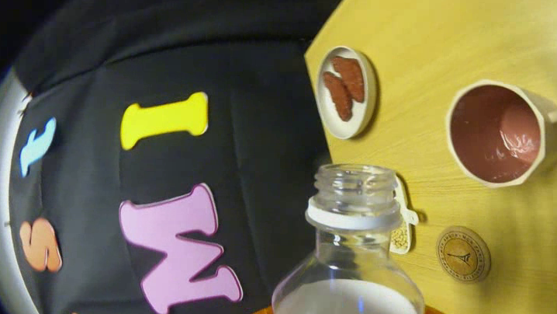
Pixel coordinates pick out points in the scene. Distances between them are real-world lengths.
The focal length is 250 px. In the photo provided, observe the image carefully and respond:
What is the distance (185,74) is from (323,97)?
51.9 centimetres

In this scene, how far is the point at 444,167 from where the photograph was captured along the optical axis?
0.303 meters

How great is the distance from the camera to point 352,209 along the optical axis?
3.10 inches

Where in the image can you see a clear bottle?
(349, 298)

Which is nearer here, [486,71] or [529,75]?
[529,75]

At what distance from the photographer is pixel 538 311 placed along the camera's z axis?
12.1 centimetres

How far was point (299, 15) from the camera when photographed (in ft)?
2.755

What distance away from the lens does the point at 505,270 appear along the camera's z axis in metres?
0.191

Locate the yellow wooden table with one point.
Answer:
[543, 10]

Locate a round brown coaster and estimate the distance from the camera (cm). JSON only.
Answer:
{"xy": [463, 253], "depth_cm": 26.2}

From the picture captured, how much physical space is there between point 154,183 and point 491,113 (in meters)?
0.741

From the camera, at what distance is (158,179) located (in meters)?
0.664

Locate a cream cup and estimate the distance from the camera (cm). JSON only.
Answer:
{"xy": [504, 134], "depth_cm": 18.2}

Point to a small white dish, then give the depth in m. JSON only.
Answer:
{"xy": [347, 93], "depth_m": 0.502}

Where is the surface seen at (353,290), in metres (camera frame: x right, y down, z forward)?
(0.025, 0.055, 0.076)

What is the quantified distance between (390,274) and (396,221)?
0.025 m

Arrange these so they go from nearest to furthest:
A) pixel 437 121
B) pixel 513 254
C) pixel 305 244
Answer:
pixel 513 254 < pixel 437 121 < pixel 305 244

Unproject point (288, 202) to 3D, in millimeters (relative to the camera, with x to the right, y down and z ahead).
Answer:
(27, 139, 679)

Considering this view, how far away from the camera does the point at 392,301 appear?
0.071 metres

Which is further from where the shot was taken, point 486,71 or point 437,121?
point 437,121

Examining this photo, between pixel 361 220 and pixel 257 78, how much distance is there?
829mm

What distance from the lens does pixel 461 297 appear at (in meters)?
0.264
